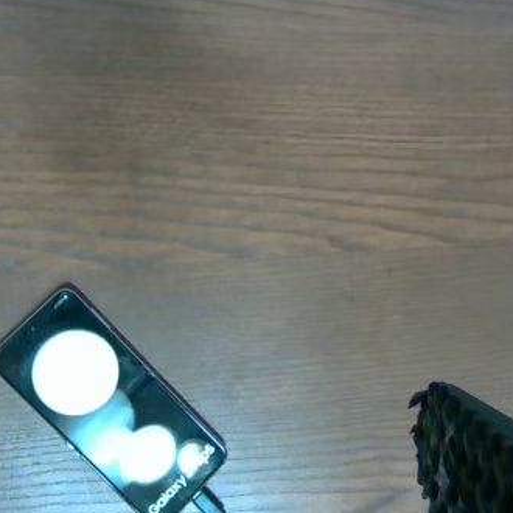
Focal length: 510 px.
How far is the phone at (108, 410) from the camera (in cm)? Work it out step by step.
True size ≈ 7.2 cm
Edges: (72, 446), (152, 369)
Size in the image = √((152 - 72)² + (446 - 369)²) = 111 px
Distance from the camera = focal length × true size / size in the image = 510 × 7.2 / 111 = 33.1 cm
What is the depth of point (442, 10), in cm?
42.9
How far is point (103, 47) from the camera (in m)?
0.372
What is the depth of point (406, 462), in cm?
37.6
